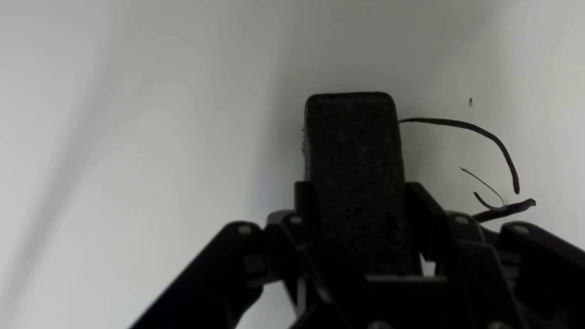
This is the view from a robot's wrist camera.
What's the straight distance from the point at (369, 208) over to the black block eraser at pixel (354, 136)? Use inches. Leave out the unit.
1.4

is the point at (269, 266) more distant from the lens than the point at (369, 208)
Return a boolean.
False

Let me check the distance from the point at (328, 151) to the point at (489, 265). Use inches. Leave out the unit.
3.4

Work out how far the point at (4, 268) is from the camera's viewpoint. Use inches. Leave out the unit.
8.7

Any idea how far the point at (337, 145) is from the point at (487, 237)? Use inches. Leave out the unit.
2.9

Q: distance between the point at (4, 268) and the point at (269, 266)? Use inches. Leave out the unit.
8.3

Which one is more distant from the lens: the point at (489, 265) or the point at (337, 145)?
point at (337, 145)

